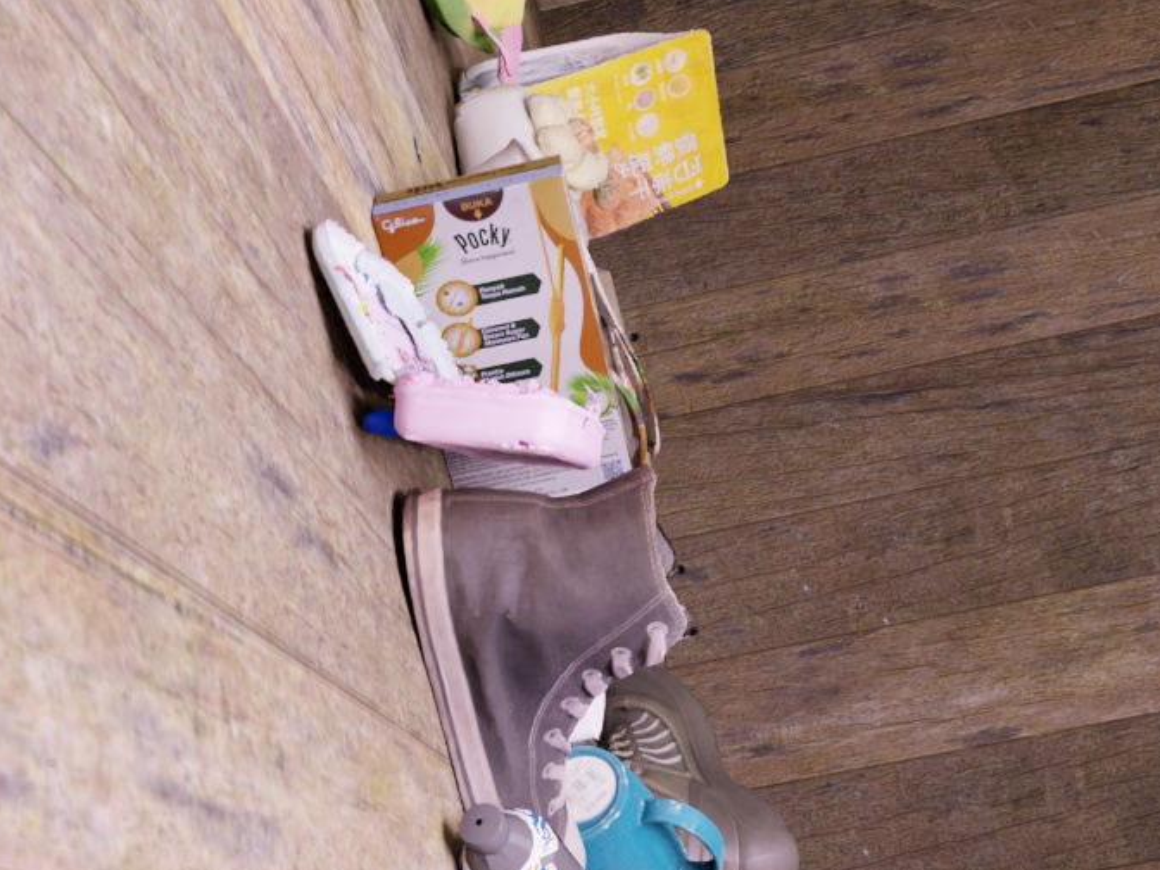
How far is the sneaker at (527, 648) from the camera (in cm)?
76.0
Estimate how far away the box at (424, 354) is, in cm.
73.3
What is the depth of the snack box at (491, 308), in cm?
87.0
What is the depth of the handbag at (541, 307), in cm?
98.9
